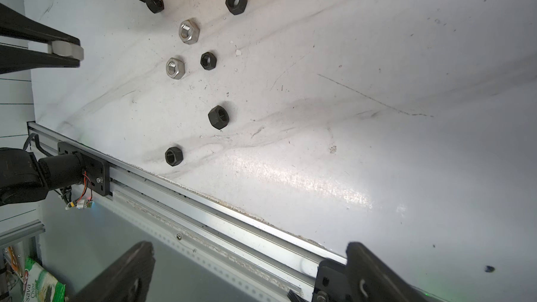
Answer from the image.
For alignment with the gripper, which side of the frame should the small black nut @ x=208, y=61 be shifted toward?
right

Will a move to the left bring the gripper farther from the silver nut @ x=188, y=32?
no

